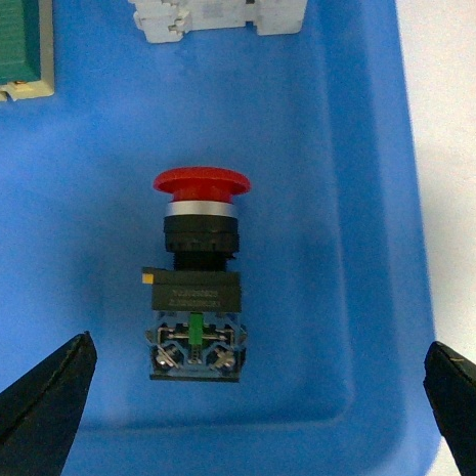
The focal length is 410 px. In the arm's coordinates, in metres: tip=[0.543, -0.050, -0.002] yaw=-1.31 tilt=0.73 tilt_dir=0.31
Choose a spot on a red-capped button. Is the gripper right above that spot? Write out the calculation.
Red-capped button: pixel (198, 282)
Spot straight below the gripper: (244, 337)
Error right in the image ≈ -0.017 m
Error up in the image ≈ 0.019 m
Image right, in the arm's axes = (cos(yaw), sin(yaw)) = (cos(-1.31), sin(-1.31)) = (0.258, -0.966)
Image up, in the arm's axes = (-sin(yaw), cos(yaw)) = (0.966, 0.258)
Move = error right × image right + error up × image up = -0.017 × (0.258, -0.966) + 0.019 × (0.966, 0.258) = (0.014, 0.021) m
Target = tip + move = (0.543, -0.050) + (0.014, 0.021) = (0.557, -0.029) m
Length of the move = √(0.014² + 0.021²) = 0.025 m
Lined up (within 0.02 m)? 0.025 ≥ 0.02, so no
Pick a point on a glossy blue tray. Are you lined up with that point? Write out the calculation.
Glossy blue tray: pixel (340, 154)
Spot straight below the gripper: (244, 337)
Error right in the image ≈ 0.042 m
Error up in the image ≈ 0.079 m
Image right, in the arm's axes = (cos(yaw), sin(yaw)) = (cos(-1.31), sin(-1.31)) = (0.258, -0.966)
Image up, in the arm's axes = (-sin(yaw), cos(yaw)) = (0.966, 0.258)
Move = error right × image right + error up × image up = 0.042 × (0.258, -0.966) + 0.079 × (0.966, 0.258) = (0.087, -0.020) m
Target = tip + move = (0.543, -0.050) + (0.087, -0.020) = (0.630, -0.070) m
Length of the move = √(0.087² + (-0.020)²) = 0.089 m
Lined up (within 0.02 m)? 0.089 ≥ 0.02, so no
